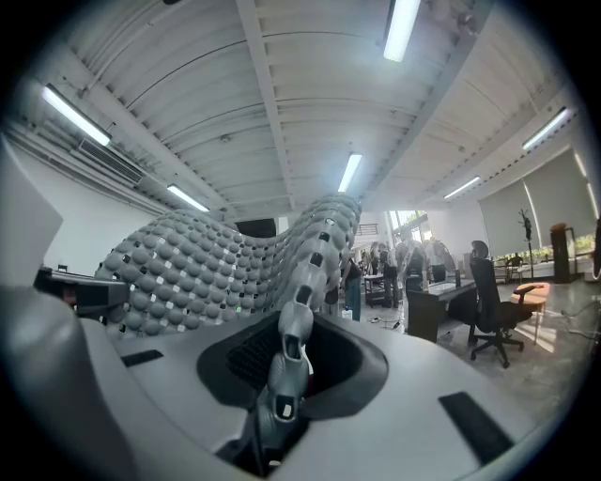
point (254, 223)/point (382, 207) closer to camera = point (382, 207)
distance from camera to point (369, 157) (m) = 2.0
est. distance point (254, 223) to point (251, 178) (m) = 2.0
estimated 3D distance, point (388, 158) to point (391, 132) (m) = 0.6
